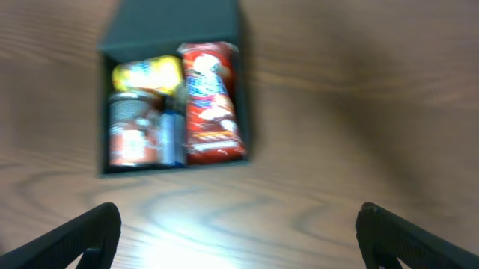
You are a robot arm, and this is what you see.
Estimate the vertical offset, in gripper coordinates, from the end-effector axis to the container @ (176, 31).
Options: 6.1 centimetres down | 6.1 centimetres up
6.1 centimetres up
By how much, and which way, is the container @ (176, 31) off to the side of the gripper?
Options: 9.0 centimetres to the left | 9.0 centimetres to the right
9.0 centimetres to the left
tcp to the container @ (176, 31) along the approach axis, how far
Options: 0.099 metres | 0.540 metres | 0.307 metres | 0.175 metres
0.307 metres
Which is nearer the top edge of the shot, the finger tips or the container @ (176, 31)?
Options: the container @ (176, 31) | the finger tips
the container @ (176, 31)
